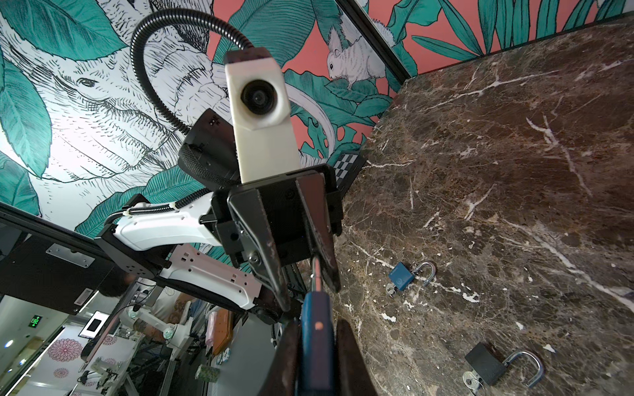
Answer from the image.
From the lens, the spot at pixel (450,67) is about 24 in away.
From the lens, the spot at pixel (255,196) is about 6 in away.
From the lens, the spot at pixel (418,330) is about 14 in away.
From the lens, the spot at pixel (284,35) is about 27 in away.
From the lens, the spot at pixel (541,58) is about 16 in away.
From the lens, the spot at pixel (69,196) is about 24 in away.
